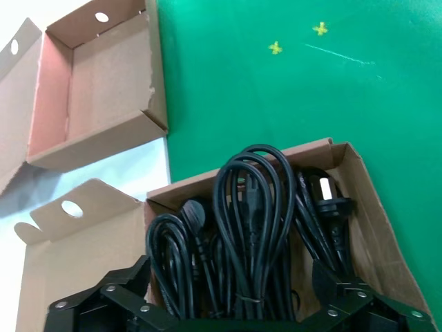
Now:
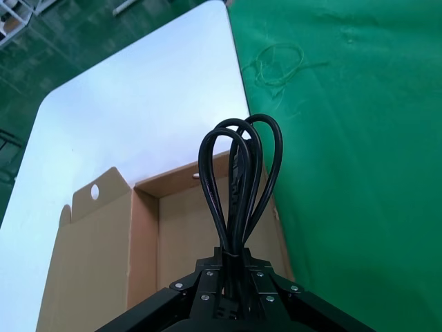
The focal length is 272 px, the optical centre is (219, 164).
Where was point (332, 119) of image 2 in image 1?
out of view
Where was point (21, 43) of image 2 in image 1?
out of view
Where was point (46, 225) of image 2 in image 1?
out of view
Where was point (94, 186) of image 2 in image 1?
[13, 40]
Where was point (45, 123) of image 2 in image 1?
out of view
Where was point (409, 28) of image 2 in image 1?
out of view
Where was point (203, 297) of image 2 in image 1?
on the gripper
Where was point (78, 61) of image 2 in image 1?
out of view
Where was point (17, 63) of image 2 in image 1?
out of view
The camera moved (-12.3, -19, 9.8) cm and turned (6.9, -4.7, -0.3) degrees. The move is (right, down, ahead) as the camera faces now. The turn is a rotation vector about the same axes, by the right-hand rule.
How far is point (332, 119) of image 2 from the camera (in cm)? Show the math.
Same point in image 1: out of view, so can't triangulate
Depth ~ 33.6 cm
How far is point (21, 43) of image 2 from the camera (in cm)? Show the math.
Same point in image 1: out of view, so can't triangulate
Depth ~ 301.0 cm
